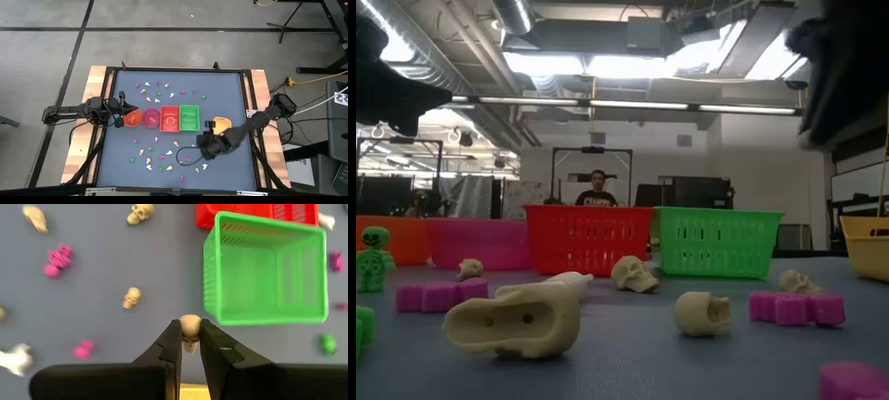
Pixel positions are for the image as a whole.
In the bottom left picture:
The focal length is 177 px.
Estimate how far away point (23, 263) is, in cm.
17.2
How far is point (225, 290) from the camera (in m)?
0.236
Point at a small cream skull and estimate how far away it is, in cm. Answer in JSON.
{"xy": [189, 326], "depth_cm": 10.3}
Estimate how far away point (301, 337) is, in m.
0.274
